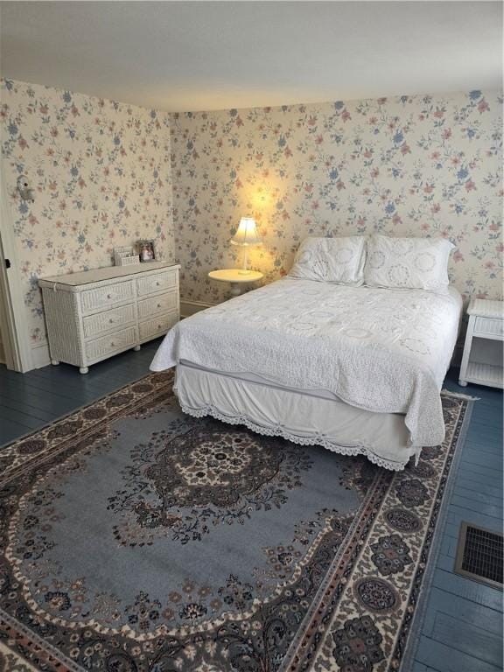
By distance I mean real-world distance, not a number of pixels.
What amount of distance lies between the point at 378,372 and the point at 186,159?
3460mm

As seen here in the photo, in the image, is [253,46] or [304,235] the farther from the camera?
[304,235]

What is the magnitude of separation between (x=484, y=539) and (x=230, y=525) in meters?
1.13

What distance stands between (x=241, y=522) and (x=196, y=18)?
224cm

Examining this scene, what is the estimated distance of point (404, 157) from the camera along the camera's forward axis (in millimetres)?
3719

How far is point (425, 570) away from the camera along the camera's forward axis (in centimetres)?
180

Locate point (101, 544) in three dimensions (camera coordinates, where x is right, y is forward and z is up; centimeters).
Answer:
(-64, 191, -90)

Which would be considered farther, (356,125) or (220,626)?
(356,125)

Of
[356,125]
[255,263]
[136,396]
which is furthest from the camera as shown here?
[255,263]

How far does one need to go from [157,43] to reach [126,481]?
2261 mm

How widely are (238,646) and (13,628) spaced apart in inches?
30.9

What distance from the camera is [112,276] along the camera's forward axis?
378cm

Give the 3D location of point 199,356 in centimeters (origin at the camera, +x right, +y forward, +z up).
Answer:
(-32, 272, -13)

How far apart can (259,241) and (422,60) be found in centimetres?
209

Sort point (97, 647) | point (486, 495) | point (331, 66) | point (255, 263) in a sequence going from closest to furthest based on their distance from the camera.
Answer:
point (97, 647) < point (486, 495) < point (331, 66) < point (255, 263)

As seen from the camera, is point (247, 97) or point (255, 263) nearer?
point (247, 97)

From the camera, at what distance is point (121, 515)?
2.08 meters

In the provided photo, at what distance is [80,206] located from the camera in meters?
3.83

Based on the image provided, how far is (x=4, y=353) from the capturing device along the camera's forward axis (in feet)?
12.0

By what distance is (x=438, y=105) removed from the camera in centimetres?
350

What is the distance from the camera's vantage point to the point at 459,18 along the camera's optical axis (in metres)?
1.90

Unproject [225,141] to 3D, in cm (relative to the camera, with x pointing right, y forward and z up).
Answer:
(-27, 444, 194)

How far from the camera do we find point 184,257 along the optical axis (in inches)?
199
